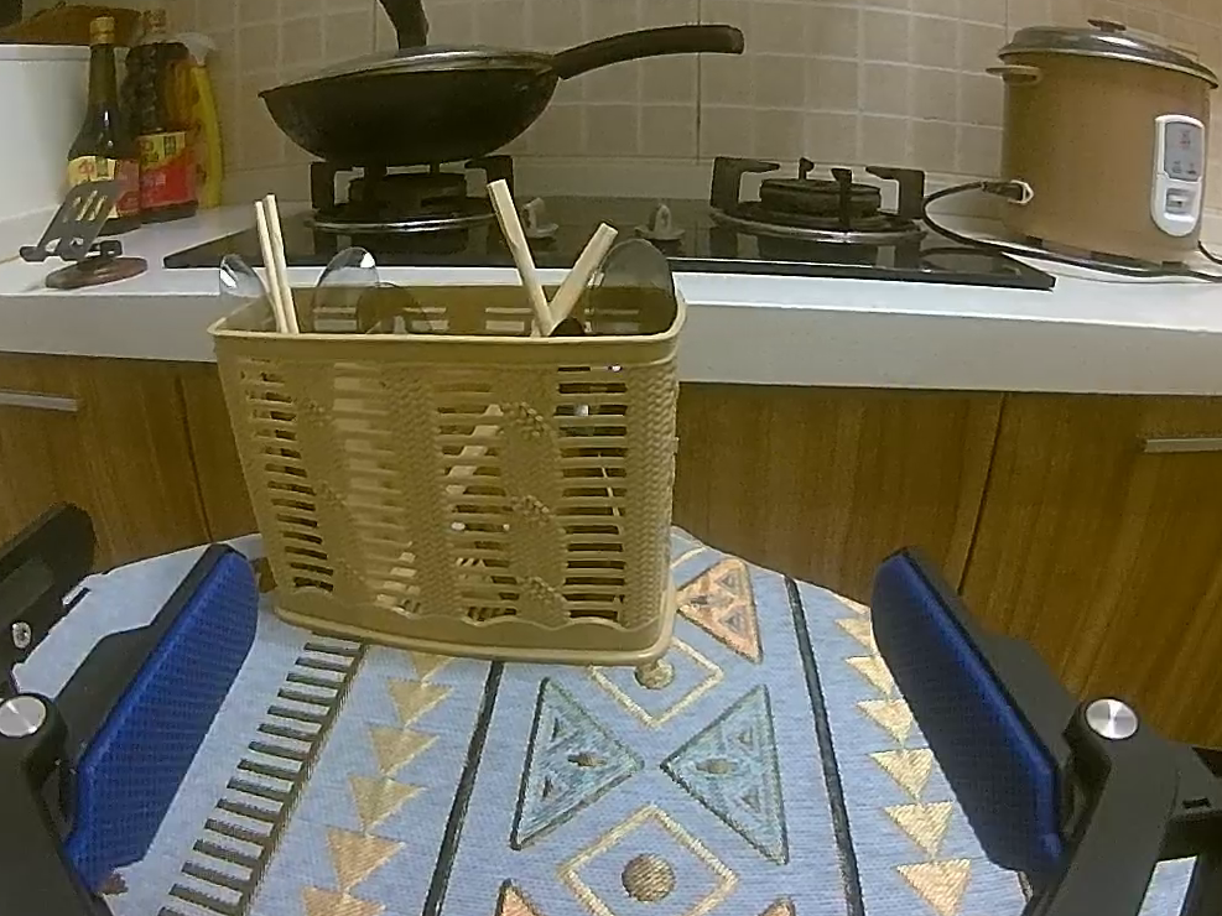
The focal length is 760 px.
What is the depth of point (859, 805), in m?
0.220
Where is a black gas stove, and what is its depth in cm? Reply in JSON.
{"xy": [769, 218], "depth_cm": 71.1}
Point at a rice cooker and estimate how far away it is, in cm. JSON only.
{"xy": [1106, 107], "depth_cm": 60.3}
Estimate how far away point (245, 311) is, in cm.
31.7
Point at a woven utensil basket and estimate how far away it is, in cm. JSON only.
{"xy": [466, 487], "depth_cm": 28.5}
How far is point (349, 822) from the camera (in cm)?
22.4
